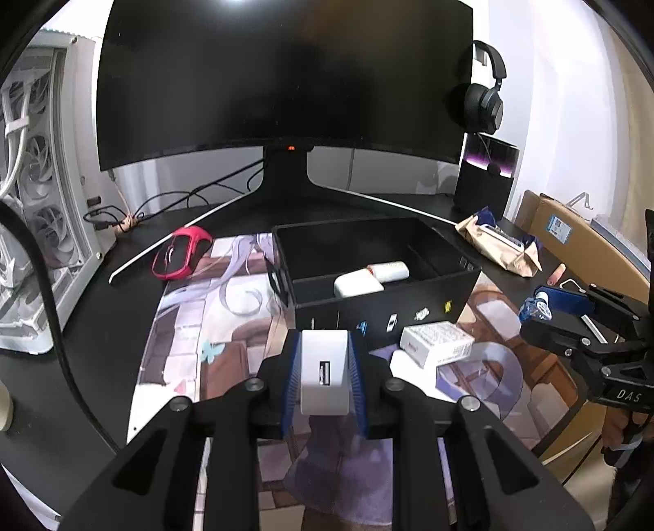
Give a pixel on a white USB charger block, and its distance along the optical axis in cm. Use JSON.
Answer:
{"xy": [324, 368], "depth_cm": 11.4}

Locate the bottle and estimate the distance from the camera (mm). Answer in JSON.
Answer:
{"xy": [538, 306], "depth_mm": 122}

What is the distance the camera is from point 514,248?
33.9 centimetres

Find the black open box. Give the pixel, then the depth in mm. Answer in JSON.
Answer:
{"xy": [409, 304], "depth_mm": 191}

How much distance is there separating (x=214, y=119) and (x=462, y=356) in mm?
392

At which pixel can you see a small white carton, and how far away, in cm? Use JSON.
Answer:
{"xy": [437, 343], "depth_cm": 18.1}

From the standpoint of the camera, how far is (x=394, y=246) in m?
0.303

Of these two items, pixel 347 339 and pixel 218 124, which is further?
pixel 218 124

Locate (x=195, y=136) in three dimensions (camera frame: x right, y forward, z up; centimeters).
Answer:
(-17.5, 27.0, 18.3)

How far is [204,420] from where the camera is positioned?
6.5cm

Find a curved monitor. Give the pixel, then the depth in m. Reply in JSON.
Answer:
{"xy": [282, 82], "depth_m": 0.259}

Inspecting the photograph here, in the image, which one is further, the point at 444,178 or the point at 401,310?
the point at 444,178

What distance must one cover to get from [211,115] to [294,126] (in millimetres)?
116

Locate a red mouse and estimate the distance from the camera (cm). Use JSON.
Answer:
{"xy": [180, 253], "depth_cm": 27.6}

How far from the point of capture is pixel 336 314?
170mm

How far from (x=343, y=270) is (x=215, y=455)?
0.262m

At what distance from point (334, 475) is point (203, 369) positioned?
0.136 m

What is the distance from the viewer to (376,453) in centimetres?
13.9

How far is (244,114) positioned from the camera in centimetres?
27.3

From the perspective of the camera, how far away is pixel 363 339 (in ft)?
0.364

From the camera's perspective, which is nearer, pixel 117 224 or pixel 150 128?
pixel 150 128

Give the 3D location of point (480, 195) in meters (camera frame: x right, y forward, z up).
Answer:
(0.344, 0.463, 0.168)

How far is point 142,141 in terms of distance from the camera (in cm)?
24.6
